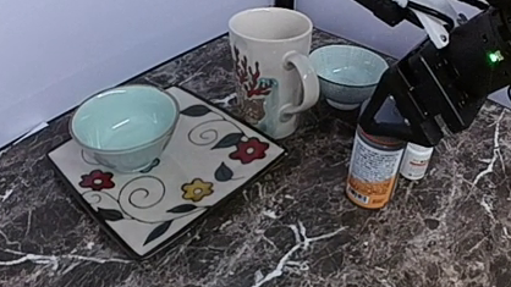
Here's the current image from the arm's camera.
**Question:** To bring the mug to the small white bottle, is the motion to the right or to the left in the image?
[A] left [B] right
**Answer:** B

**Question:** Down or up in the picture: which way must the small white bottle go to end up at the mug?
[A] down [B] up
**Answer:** B

